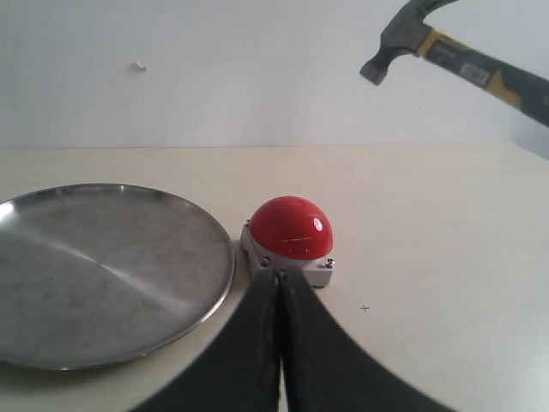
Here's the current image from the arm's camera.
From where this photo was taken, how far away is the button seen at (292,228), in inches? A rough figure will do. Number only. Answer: 17
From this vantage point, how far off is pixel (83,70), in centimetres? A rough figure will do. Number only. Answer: 57
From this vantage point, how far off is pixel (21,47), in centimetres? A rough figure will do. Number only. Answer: 52
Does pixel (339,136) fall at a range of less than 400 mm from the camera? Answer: no
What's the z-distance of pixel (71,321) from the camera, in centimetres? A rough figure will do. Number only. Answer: 35
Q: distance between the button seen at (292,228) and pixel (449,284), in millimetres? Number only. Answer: 205
